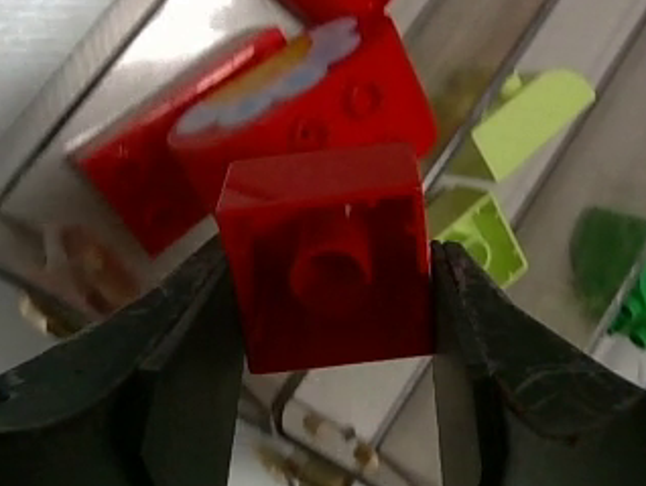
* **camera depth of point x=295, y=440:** 20.2 centimeters.
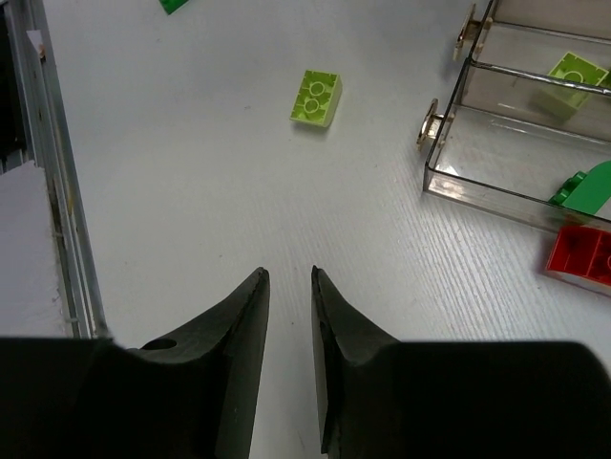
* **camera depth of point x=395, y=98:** 32.4 centimeters.
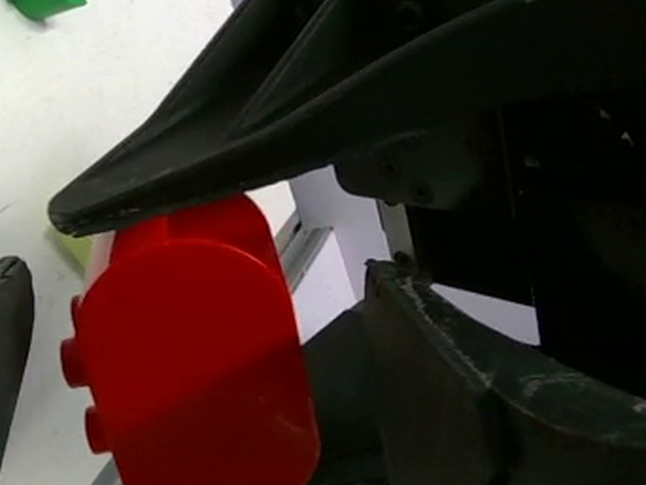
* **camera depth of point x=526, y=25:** 11.8 centimeters.
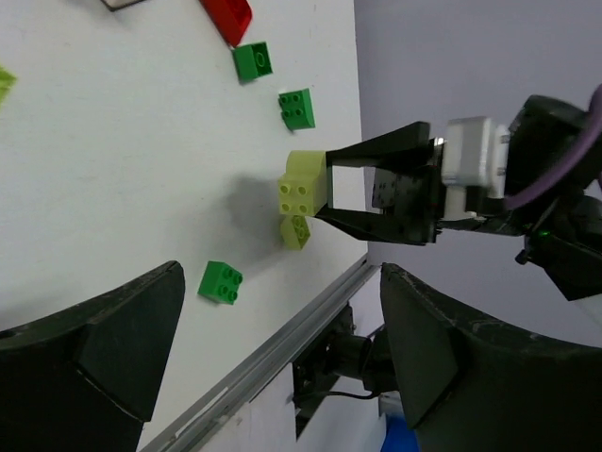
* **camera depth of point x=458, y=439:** 8.0 centimeters.
